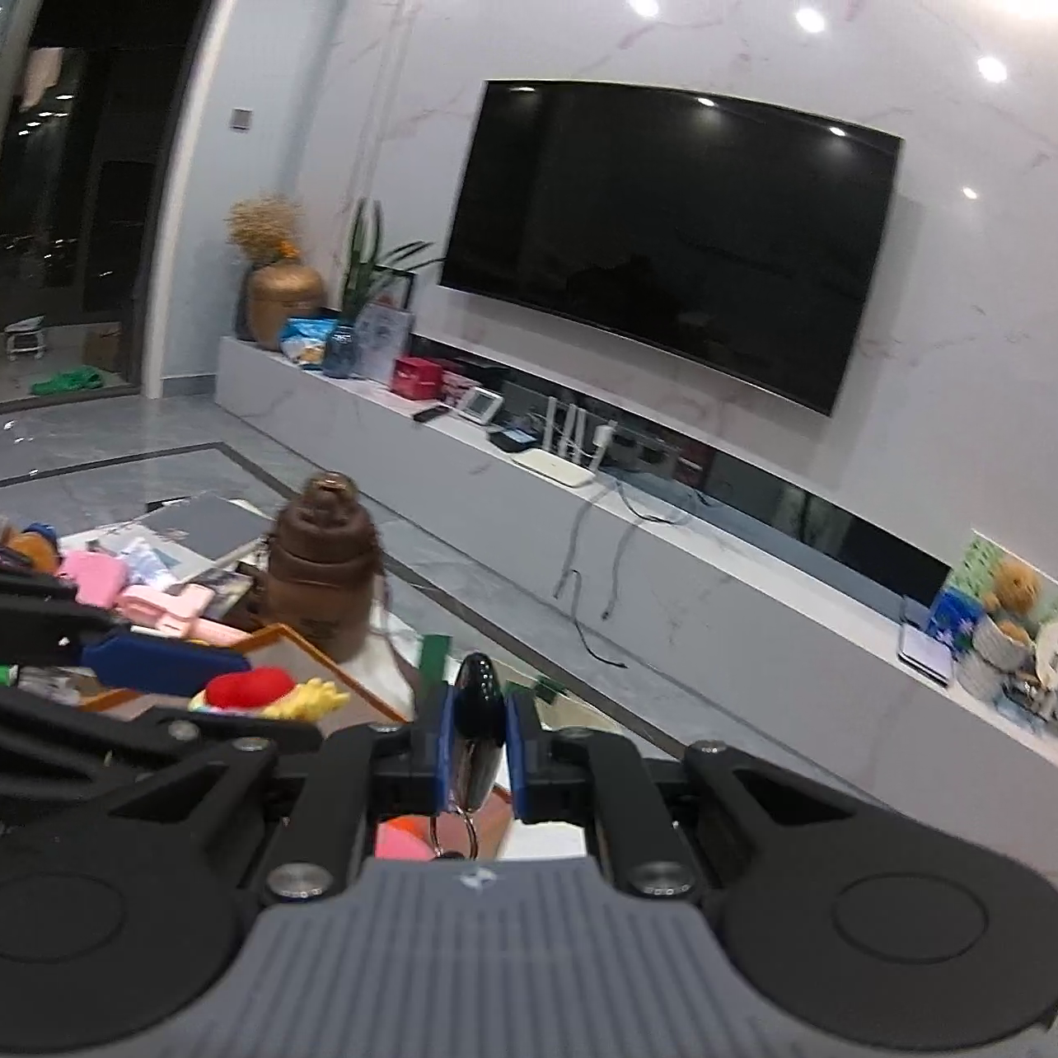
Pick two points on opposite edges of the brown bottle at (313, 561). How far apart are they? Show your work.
True span ~ 10.1 cm
Endpoints: (268, 553), (376, 574)
Span in the image = sqrt((376 - 268)**2 + (574 - 553)**2) = 110 px
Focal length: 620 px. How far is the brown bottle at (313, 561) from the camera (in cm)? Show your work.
Distance from the camera = focal length * true span / span in the image = 620 * 10.1 / 110 = 56.9 cm
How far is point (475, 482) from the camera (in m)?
1.66
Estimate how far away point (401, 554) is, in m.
1.68
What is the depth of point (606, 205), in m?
1.38
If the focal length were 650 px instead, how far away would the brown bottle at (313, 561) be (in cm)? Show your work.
Distance from the camera = focal length * true span / span in the image = 650 * 10.1 / 110 = 59.7 cm
